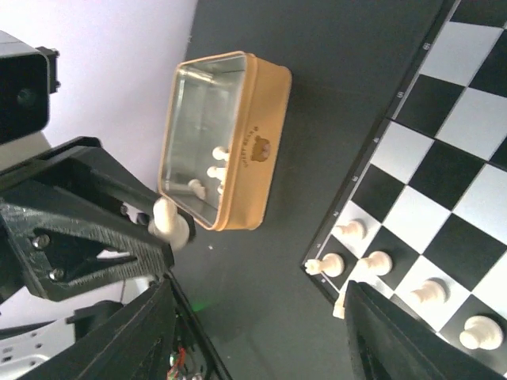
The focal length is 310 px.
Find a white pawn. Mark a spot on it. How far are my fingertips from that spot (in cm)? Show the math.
Where the fingertips would meet: pixel (259, 298), depth ≈ 9.6 cm
White pawn: pixel (483, 332), depth ≈ 15.3 cm
Forward = object depth − fingertip depth = 15.3 − 9.6 = 5.7 cm
Right of the fingertips ≈ 11.3 cm
Down from the fingertips ≈ 3.7 cm
Straight-line distance = √(forward² + right² + down²) = √(5.7² + 11.3² + 3.7²) = 13.2 cm
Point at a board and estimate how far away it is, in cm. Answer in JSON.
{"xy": [425, 189], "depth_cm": 18.9}
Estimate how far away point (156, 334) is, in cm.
7.9
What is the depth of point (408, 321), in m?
0.07
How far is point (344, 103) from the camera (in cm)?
26.1
